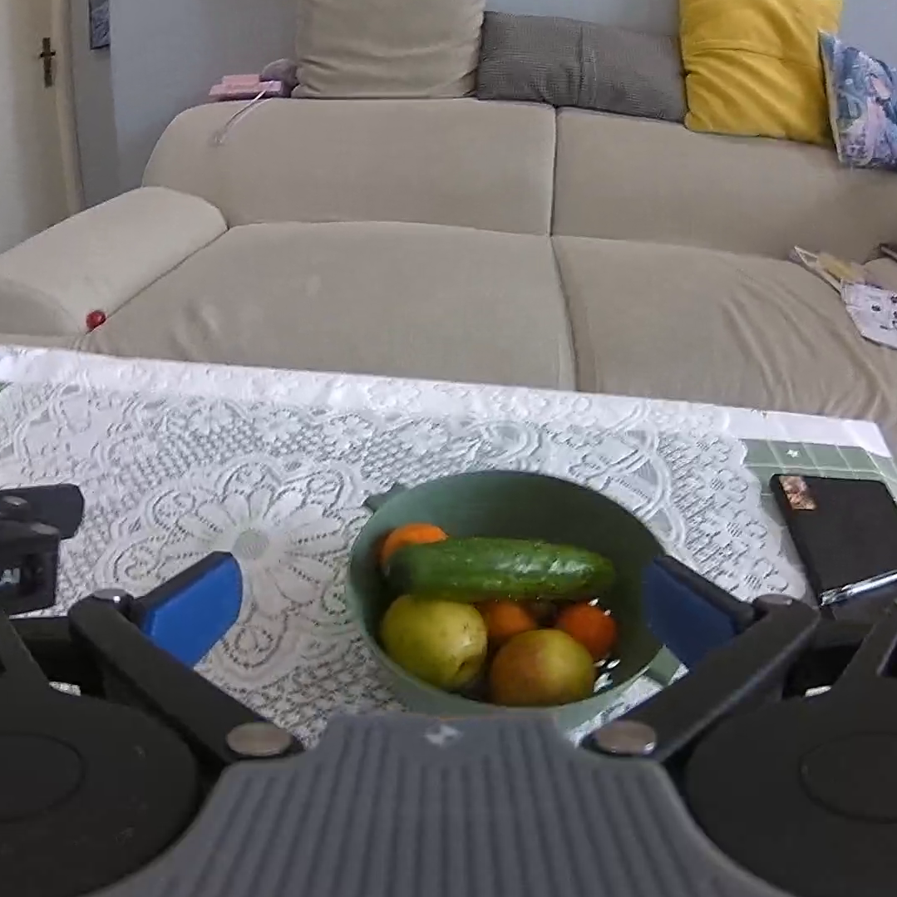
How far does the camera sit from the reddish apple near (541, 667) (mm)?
Roughly 323 mm.
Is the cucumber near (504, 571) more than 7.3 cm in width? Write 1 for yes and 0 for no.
0
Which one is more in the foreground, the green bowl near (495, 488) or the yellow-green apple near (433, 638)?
The yellow-green apple.
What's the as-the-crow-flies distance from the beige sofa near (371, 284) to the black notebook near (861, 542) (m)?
Roughly 0.759 m.
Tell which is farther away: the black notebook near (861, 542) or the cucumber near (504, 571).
The black notebook.
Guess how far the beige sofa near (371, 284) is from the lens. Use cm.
Roughly 95.0 cm.
